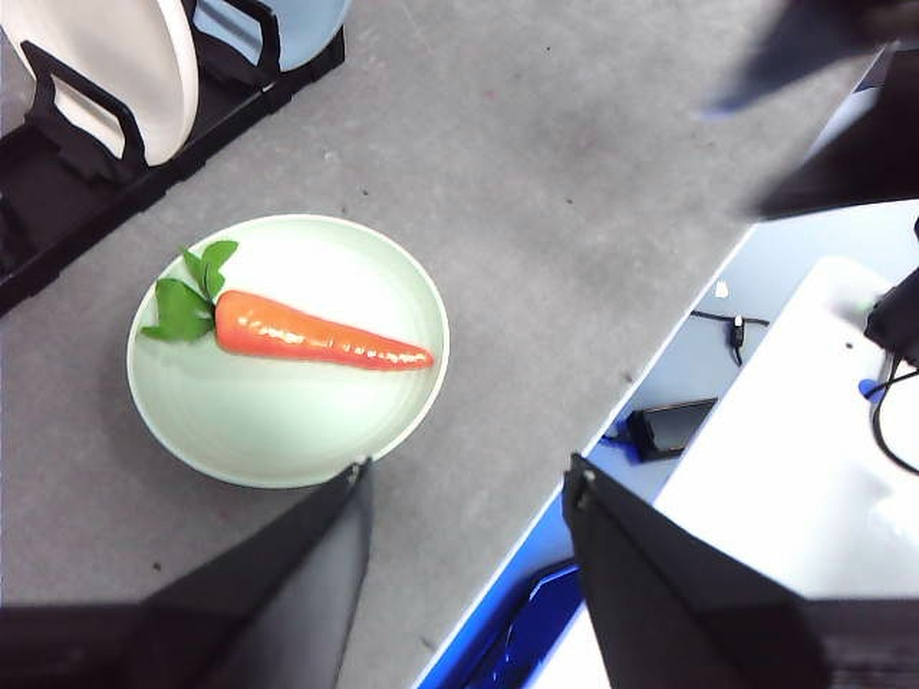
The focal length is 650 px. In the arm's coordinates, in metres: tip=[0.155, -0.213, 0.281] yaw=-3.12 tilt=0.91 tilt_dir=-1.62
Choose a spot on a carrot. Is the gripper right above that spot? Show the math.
Carrot: pixel (250, 323)
Where the gripper would land: (428, 647)
Offset right in the picture ≈ -0.119 m
Offset up in the picture ≈ 0.182 m
Picture right, in the arm's axes = (cos(yaw), sin(yaw)) = (cos(-3.12), sin(-3.12)) = (-1.000, -0.022)
Picture up, in the arm's axes = (-sin(yaw), cos(yaw)) = (0.022, -1.000)
Move = offset right × picture right + offset up × picture up = -0.119 × (-1.000, -0.022) + 0.182 × (0.022, -1.000) = (0.123, -0.179) m
Target = tip + move = (0.155, -0.213) + (0.123, -0.179) = (0.278, -0.392) m
Length of the move = √(0.123² + (-0.179)²) = 0.217 m
Lined up (within 0.02 m)? 0.217 ≥ 0.02, so no
